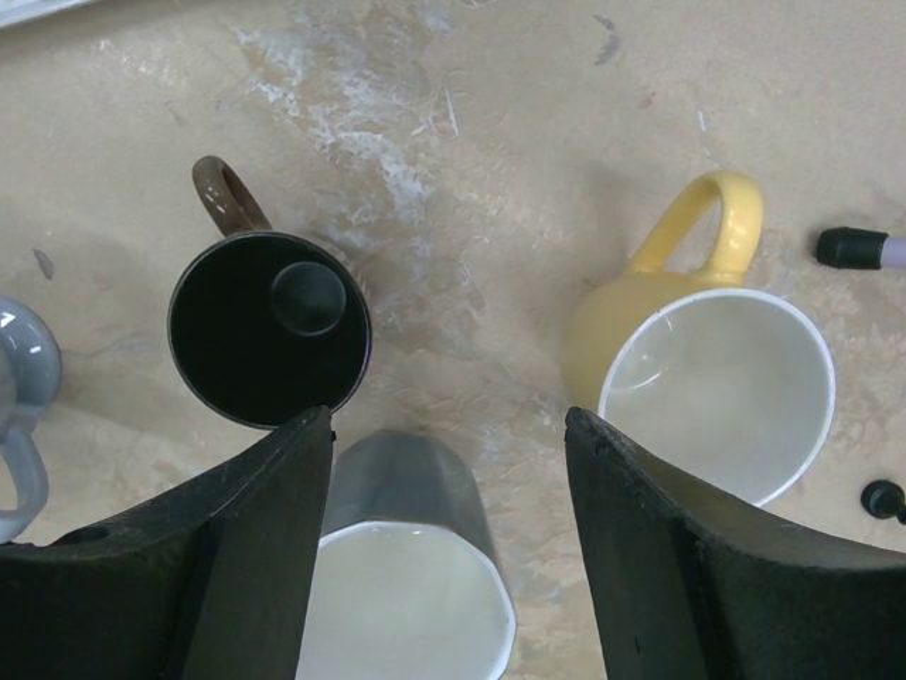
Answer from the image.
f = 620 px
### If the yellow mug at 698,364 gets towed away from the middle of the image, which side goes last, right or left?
left

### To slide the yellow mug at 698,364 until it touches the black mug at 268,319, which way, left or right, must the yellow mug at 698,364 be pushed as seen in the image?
left

